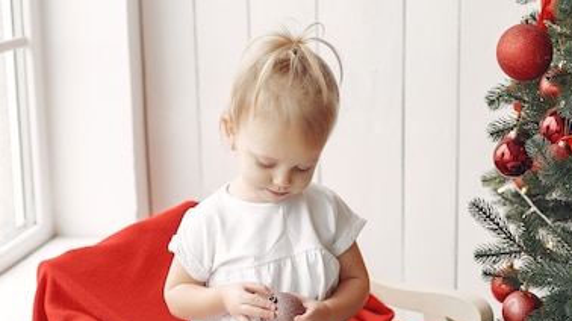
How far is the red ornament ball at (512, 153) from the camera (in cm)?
317.5
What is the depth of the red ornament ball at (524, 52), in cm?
305.1
